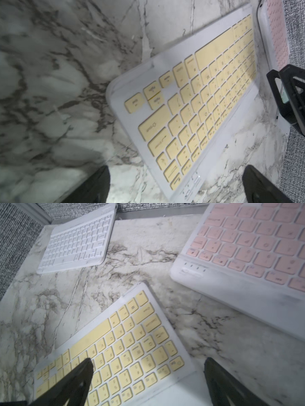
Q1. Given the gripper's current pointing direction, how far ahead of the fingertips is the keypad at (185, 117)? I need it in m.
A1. 0.054 meters in the pointing direction.

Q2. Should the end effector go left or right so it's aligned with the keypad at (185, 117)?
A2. Should be right.

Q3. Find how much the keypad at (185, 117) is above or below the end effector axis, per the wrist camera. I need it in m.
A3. Looks like 0.004 meters up.

